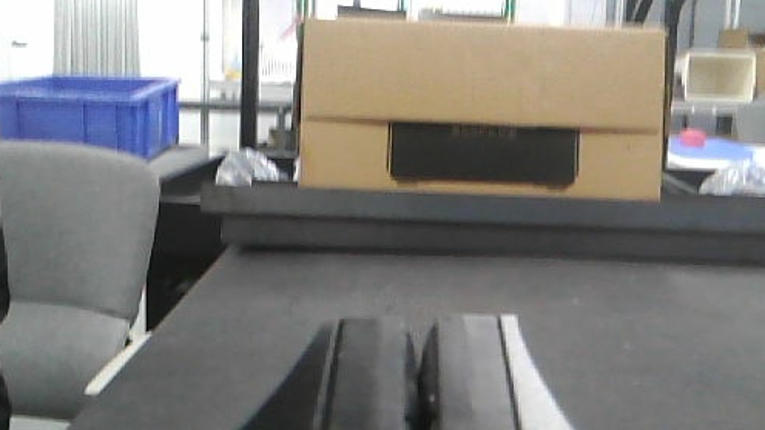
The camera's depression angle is 13 deg.
